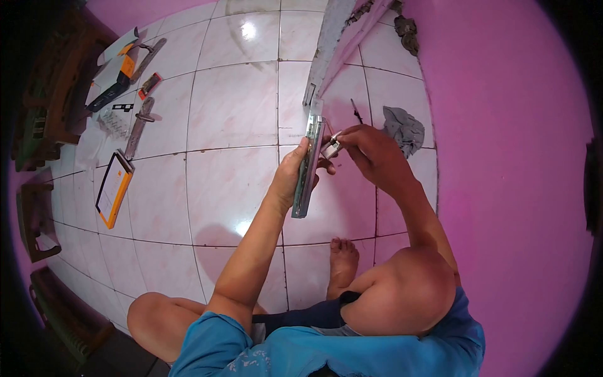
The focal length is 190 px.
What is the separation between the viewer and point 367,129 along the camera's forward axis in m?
0.264

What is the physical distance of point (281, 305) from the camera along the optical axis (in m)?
0.579

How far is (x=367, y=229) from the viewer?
0.591 m

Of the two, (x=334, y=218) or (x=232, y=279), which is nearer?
(x=232, y=279)

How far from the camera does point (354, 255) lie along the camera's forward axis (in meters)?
0.564

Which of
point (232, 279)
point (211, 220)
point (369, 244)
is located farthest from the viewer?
point (369, 244)

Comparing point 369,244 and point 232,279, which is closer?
point 232,279

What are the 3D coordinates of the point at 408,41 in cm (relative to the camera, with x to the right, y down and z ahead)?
(45.6, -65.0, 58.2)

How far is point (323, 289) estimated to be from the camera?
22.79 inches

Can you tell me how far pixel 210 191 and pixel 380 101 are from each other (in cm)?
62.9

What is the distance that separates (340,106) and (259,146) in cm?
28.3

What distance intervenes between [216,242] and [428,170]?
76.9 cm

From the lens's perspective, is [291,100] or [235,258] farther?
[291,100]

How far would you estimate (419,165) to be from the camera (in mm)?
589

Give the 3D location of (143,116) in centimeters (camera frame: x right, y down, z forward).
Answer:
(-57.2, -25.2, 46.3)

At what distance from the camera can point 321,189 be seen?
1.902ft

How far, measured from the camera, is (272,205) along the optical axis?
354 millimetres

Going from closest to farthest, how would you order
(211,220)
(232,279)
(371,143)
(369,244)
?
(371,143)
(232,279)
(211,220)
(369,244)

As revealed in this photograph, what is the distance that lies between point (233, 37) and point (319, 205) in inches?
27.62

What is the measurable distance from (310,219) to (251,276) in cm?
29.1

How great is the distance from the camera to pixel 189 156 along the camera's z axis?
0.523 meters

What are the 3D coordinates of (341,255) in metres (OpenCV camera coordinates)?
(0.110, 0.207, 0.558)

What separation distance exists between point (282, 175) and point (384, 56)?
668 mm
